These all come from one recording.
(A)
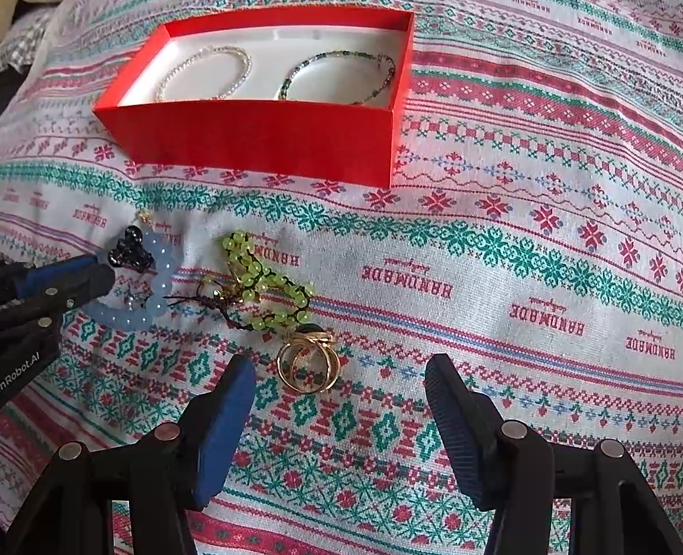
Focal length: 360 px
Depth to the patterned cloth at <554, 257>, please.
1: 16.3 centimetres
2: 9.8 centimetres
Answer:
1
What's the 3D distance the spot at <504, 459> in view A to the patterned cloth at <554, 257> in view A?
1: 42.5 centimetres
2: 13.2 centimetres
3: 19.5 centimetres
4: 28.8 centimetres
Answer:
2
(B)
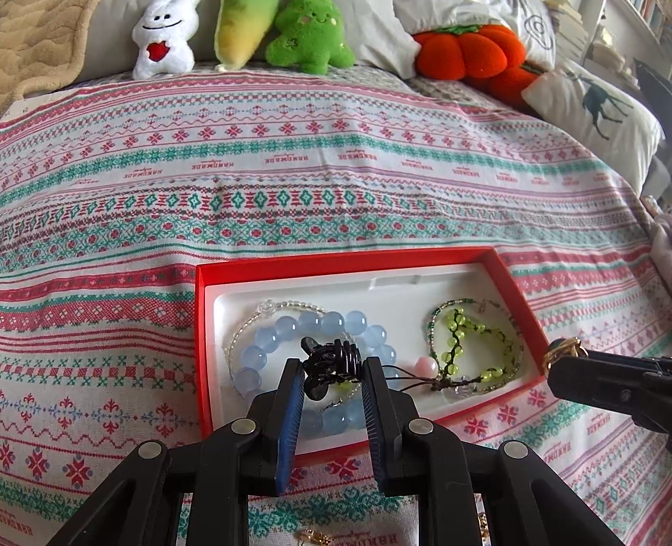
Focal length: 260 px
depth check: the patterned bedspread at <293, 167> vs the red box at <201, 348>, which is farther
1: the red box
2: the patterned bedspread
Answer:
2
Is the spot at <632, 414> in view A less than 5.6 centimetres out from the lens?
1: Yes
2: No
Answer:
2
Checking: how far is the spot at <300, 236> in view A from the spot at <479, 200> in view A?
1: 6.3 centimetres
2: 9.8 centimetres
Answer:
2
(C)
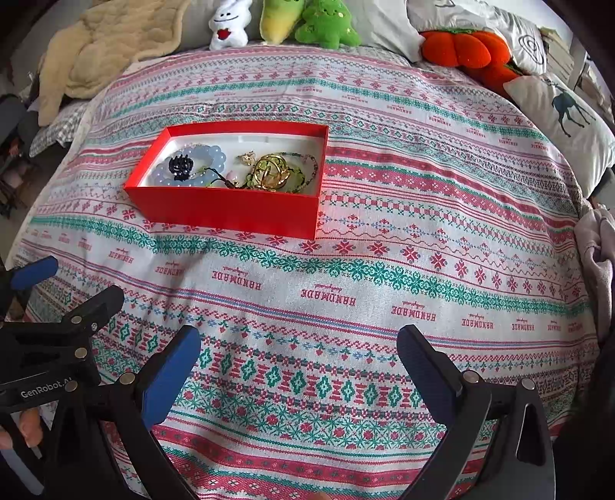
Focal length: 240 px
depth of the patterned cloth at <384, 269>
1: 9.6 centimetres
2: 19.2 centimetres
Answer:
2
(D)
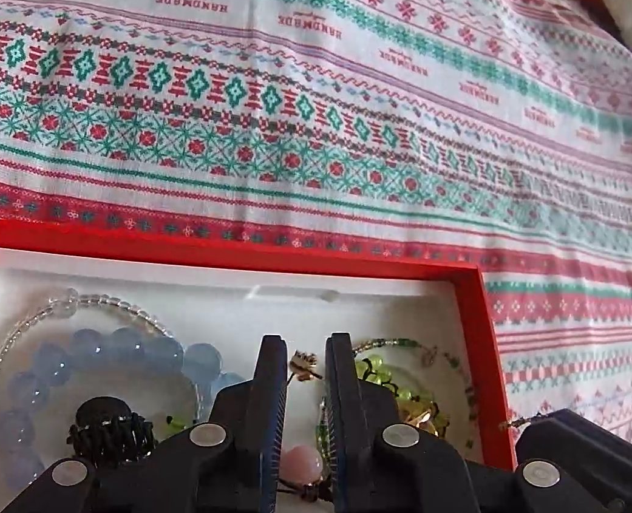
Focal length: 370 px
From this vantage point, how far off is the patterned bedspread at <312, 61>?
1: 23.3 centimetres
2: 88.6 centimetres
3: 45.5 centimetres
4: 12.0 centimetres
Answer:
1
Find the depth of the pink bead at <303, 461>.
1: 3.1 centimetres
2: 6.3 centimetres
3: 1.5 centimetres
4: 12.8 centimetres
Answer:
4
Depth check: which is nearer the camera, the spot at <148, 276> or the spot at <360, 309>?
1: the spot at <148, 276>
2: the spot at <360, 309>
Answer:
1
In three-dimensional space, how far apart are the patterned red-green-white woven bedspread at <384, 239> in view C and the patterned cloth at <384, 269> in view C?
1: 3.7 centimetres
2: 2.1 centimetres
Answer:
1
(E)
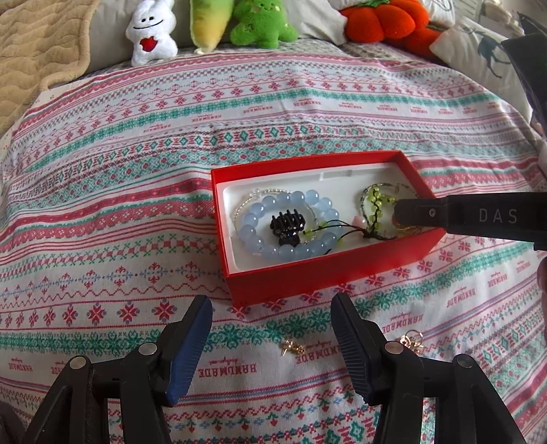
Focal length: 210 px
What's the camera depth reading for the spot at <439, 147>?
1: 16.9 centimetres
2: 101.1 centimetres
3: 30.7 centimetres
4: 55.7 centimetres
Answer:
3
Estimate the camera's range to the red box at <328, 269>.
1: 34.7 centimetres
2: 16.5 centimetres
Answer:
2
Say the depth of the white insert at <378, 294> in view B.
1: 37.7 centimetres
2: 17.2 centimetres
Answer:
2
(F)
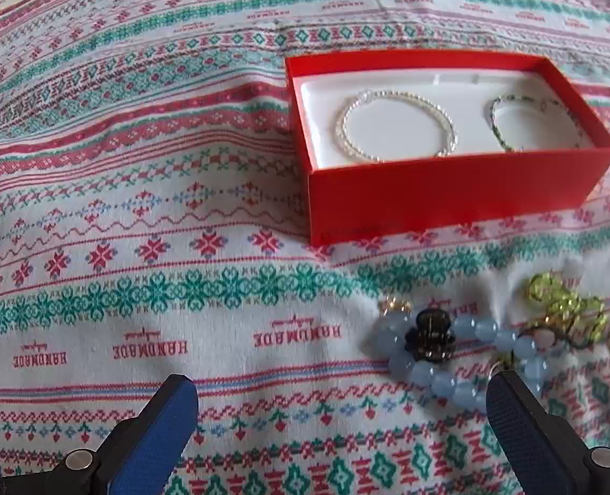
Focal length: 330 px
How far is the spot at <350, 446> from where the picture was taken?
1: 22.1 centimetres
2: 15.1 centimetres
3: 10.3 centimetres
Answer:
2
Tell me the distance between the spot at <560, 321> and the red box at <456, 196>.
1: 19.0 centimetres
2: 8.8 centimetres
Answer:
2
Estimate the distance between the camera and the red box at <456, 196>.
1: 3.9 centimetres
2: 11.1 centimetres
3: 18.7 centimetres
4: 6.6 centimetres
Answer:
3
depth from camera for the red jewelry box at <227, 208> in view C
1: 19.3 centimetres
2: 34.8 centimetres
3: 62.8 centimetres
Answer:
1
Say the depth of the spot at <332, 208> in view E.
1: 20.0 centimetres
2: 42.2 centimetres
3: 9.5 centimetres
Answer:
1
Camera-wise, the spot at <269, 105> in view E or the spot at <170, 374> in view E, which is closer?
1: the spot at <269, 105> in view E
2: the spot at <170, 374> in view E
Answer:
2
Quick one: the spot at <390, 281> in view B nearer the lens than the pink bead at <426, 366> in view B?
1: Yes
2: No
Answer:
2
